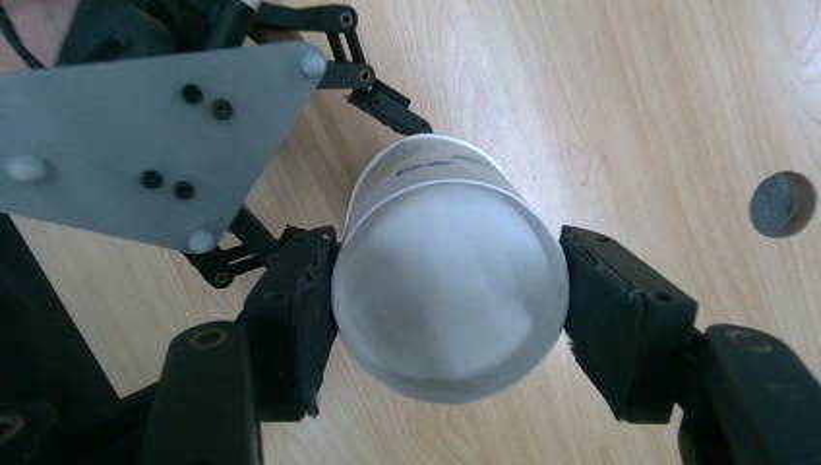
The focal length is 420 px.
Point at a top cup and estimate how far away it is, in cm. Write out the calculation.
Location: (450, 291)
Endpoints: (351, 354), (525, 200)
Size in the image = √((525 − 351)² + (354 − 200)²) = 232 px
Real size ≈ 5.0 cm
Depth = focal length × real size / size in the image = 420 × 5.0 / 232 = 9.1 cm
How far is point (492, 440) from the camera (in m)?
0.34
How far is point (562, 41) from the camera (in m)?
0.28
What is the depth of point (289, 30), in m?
0.15
